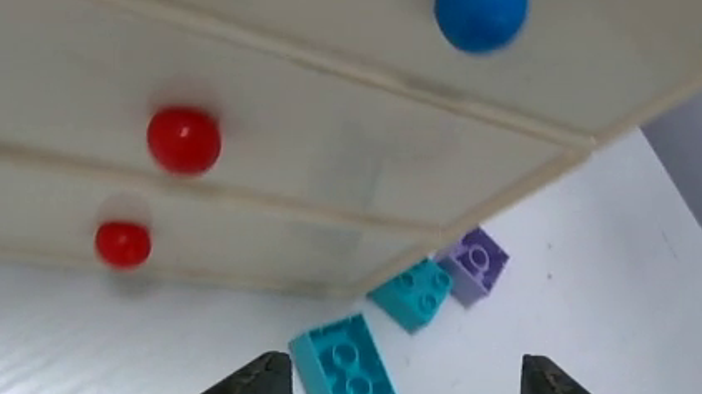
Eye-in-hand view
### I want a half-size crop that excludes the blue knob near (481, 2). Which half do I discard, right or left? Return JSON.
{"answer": "right"}

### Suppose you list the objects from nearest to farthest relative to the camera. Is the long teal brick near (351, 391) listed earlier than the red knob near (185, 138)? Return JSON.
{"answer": "no"}

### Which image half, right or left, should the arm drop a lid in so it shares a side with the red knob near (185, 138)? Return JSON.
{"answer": "left"}

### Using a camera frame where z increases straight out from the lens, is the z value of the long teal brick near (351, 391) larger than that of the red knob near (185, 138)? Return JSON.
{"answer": "yes"}

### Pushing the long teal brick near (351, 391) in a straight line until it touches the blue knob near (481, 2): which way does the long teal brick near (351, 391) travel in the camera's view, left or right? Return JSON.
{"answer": "right"}

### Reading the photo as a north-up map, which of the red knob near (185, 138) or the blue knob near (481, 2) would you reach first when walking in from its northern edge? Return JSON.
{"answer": "the blue knob"}

